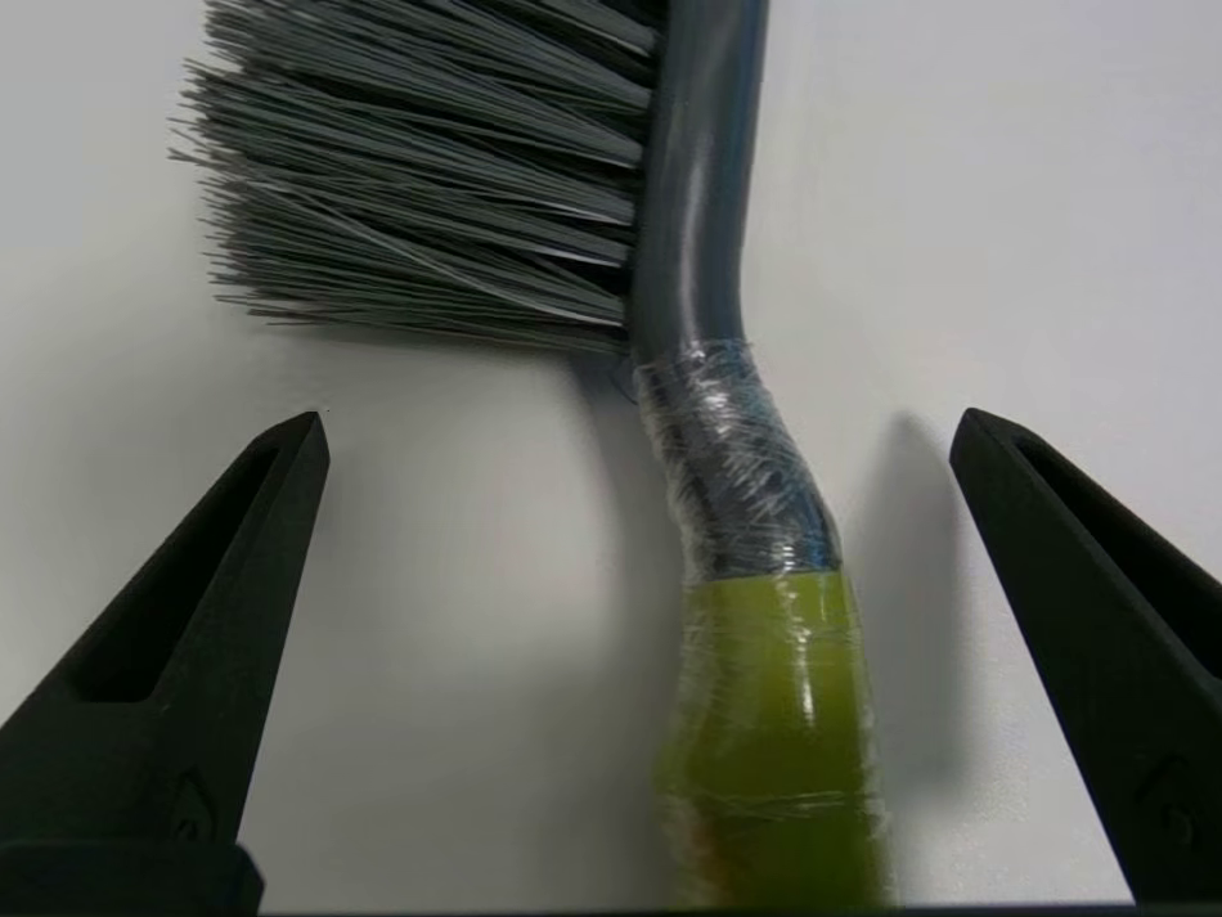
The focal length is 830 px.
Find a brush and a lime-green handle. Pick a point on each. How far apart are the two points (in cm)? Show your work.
Brush: at (476, 156), depth: about 10.9 cm
Lime-green handle: at (767, 786), depth: about 9.5 cm
Offset in the image plane: about 8.5 cm
Depth offset = 10.9 - 9.5 = 1.4 cm
Straight-line distance = sqrt(offset in the image plane^2 + depth offset^2) = sqrt(8.5^2 + 1.4^2) = 8.6 cm
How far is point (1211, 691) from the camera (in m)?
0.071
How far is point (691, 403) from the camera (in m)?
0.106
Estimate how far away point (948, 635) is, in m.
0.127
